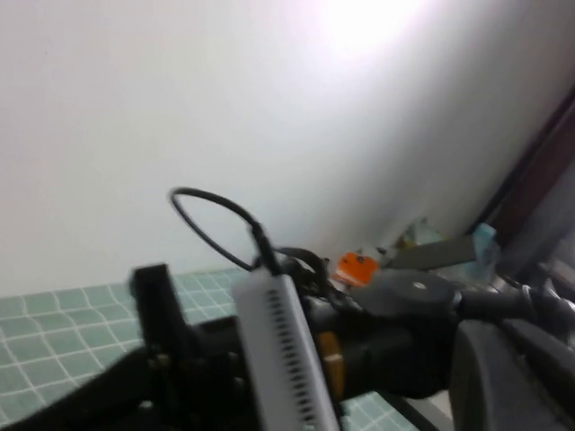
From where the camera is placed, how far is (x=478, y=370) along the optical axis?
0.095m

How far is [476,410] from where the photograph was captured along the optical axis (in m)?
0.098

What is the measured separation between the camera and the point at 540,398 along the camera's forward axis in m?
0.083

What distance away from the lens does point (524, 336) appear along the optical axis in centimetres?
10.4

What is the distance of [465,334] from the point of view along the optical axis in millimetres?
109

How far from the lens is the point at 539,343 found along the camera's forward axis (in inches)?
3.97

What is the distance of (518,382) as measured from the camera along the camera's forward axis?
3.41 inches

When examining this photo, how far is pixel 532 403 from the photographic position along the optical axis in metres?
0.081
